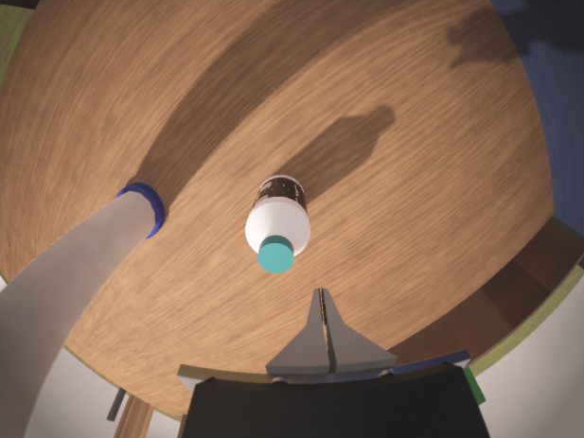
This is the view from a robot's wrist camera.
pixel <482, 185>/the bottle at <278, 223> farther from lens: pixel <482, 185>
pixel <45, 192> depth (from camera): 313 mm
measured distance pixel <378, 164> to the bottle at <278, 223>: 184 mm
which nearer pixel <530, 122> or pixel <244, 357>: pixel <530, 122>
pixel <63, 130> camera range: 268 mm
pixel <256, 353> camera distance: 481 mm
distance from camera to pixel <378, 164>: 311 mm
